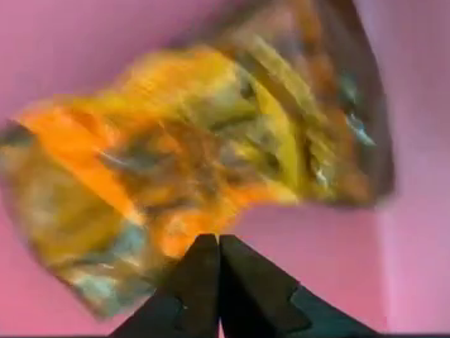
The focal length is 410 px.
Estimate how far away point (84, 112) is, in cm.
12.9
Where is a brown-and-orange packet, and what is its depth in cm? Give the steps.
Location: (187, 167)
Edge pixels: (25, 241), (375, 65)
Apparent span = √((375 − 25)² + (241 − 65)²) = 392 px
Real span ≈ 13.4 cm
Distance = focal length × real span / apparent span = 410 × 13.4 / 392 = 14.0 cm
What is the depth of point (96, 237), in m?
0.145
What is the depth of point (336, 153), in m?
0.136
